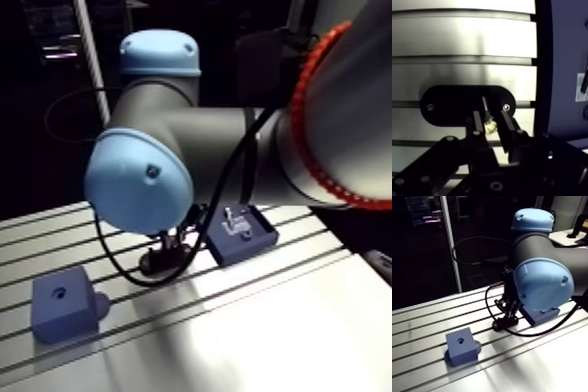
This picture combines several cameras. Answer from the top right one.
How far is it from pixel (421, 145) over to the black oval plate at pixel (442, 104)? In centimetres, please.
Around 6.6 cm.

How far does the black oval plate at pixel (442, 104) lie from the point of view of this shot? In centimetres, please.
About 20.4 cm.

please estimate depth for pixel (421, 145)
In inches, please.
About 9.0 in.

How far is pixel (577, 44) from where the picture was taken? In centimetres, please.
About 21.8 cm.

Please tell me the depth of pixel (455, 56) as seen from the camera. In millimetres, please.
I'd estimate 211 mm.

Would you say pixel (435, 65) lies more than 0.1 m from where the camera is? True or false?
True.

